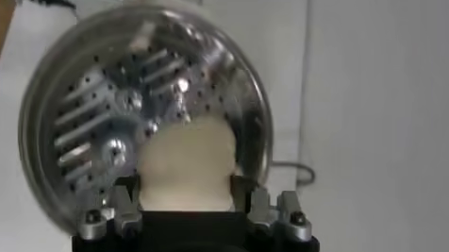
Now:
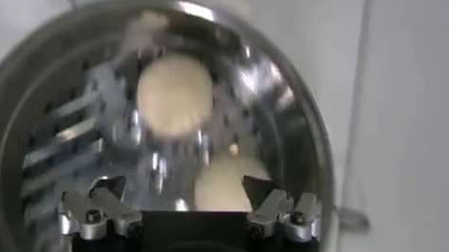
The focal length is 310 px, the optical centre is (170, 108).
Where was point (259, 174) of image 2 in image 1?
[223, 127]
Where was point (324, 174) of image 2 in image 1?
[264, 121]
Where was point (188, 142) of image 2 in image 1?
[172, 112]
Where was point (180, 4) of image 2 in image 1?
[162, 12]
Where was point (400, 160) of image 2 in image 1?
[341, 132]
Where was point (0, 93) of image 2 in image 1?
[43, 75]
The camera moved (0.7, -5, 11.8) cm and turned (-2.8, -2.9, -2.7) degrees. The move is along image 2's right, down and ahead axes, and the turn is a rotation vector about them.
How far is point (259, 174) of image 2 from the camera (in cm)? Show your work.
Match in image 1: (223, 127)
Lens distortion: small
Corrected for the turn = (223, 127) rotated by (2.8, 2.9, 2.7) degrees = (239, 115)
Parallax in y = 115 − 174 = -59 px
Pixels from centre = 115 − 108 = 7 px
Depth = (focal length × move down − pixels from centre × move ahead) ÷ parallax = (310 × (-5) − 7 × 11.8) ÷ (-59) = (-1550 − 82.6) ÷ (-59) = -1632.6 ÷ (-59) = 27.7 cm
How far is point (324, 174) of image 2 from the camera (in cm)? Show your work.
Match in image 1: (264, 121)
Lens distortion: small
Corrected for the turn = (264, 121) rotated by (2.8, 2.9, 2.7) degrees = (281, 111)
Parallax in y = 111 − 174 = -63 px
Pixels from centre = 111 − 108 = 3 px
Depth = (focal length × move down − pixels from centre × move ahead) ÷ parallax = (310 × (-5) − 3 × 11.8) ÷ (-63) = (-1550 − 35.4) ÷ (-63) = -1585.4 ÷ (-63) = 25.2 cm
